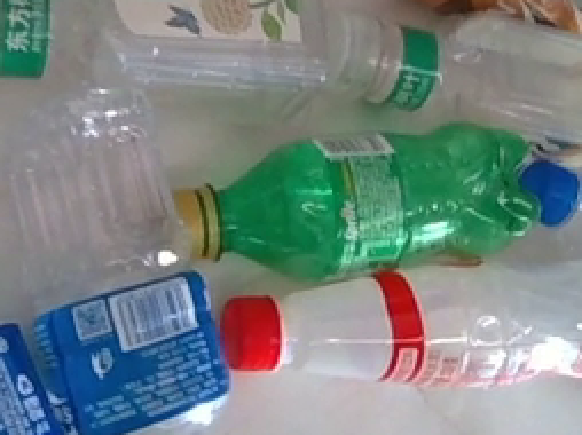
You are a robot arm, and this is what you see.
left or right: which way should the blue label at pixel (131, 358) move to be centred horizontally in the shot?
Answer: right
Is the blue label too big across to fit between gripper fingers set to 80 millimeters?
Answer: no
